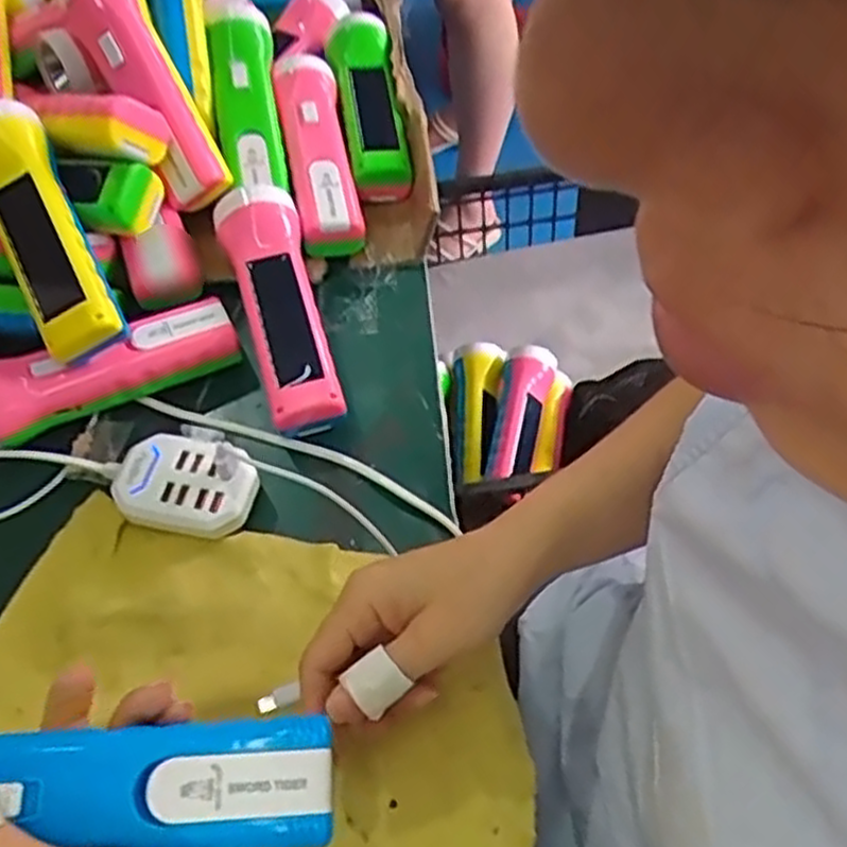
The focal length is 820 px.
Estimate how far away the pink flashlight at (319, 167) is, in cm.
59.3
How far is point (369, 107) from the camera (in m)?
0.603
